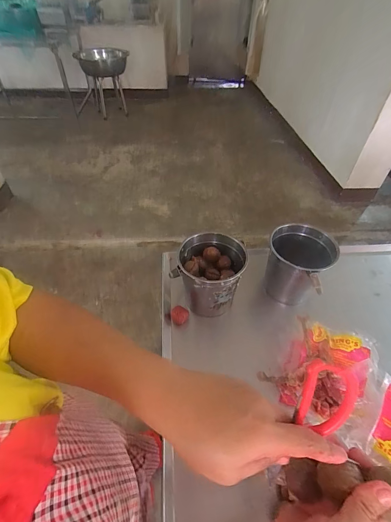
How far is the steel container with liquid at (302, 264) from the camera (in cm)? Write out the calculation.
Edges: (295, 223), (295, 305)
Actual size ≈ 17.9 cm
Size in pixels = 305 - 223 = 82 px
Focal length ≈ 270 px
Depth = focal length × actual size / size in pixels = 270 × 17.9 / 82 = 58.9 cm
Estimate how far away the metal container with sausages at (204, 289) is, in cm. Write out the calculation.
Edges: (224, 234), (193, 313)
Actual size ≈ 17.7 cm
Size in pixels = √((224 - 193)² + (313 - 234)²) = 85 px
Depth = focal length × actual size / size in pixels = 270 × 17.7 / 85 = 56.2 cm
